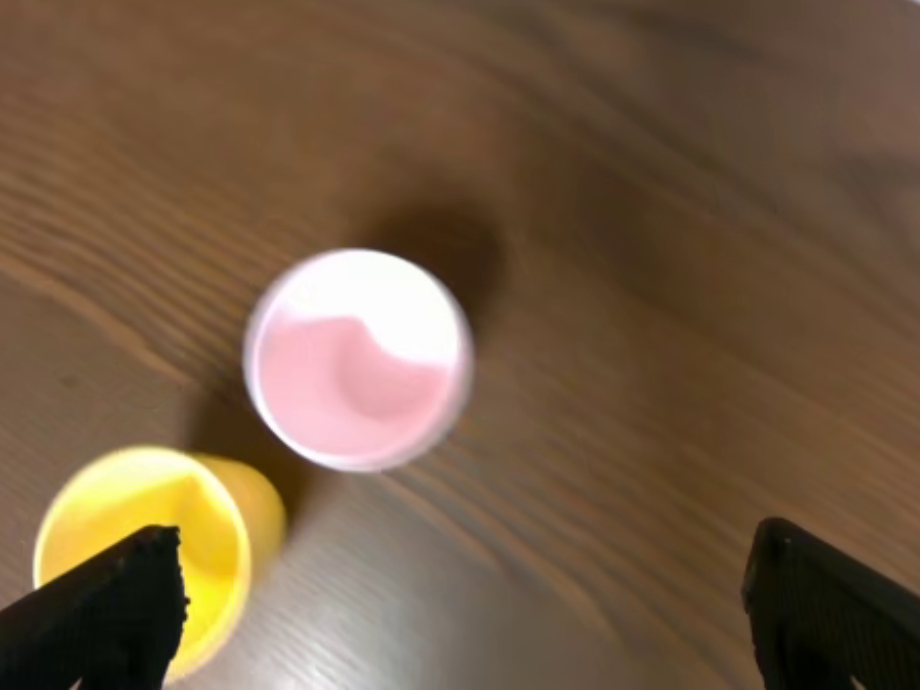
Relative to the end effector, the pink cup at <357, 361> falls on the left.
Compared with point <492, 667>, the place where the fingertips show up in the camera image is higher.
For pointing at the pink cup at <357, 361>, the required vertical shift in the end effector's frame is down.
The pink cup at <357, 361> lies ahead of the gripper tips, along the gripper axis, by 0.173 m.
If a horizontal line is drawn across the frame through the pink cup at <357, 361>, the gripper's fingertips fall below it.
